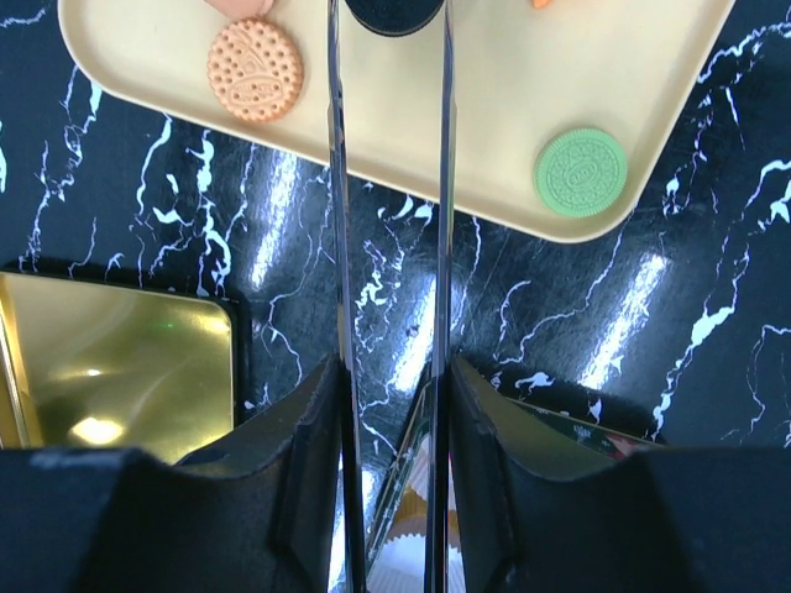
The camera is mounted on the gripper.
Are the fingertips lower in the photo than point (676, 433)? no
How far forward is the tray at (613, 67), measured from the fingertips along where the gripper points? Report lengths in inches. 6.1 in
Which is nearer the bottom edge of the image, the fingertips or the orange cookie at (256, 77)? the fingertips
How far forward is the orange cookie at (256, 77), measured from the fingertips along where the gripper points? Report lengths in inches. 6.3 in
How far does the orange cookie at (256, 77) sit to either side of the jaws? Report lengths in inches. left 2.7 in
